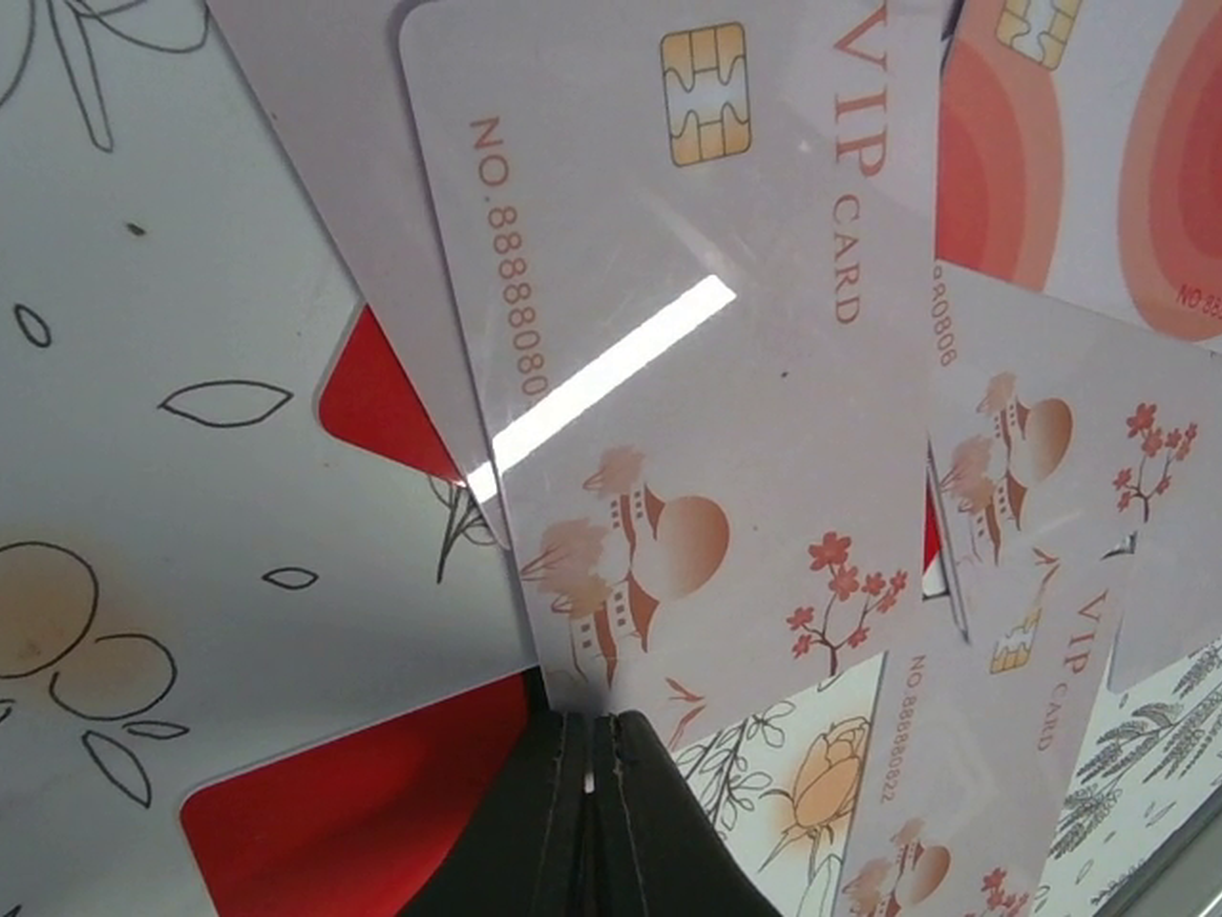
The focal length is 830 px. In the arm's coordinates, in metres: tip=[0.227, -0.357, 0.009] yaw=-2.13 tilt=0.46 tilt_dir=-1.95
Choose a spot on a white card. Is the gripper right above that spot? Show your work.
White card: pixel (682, 163)
Where the gripper would land: (578, 736)
Error right in the picture ≈ 0.011 m
Error up in the picture ≈ 0.064 m
Picture right, in the arm's axes = (cos(yaw), sin(yaw)) = (cos(-2.13), sin(-2.13)) = (-0.531, -0.848)
Picture up, in the arm's axes = (-sin(yaw), cos(yaw)) = (0.848, -0.531)
Move = error right × picture right + error up × picture up = 0.011 × (-0.531, -0.848) + 0.064 × (0.848, -0.531) = (0.048, -0.043) m
Goal = tip + move = (0.227, -0.357) + (0.048, -0.043) = (0.275, -0.400) m
Distance to move = √(0.048² + (-0.043)²) = 0.064 m
Lined up (within 0.02 m)? 0.064 ≥ 0.02, so no
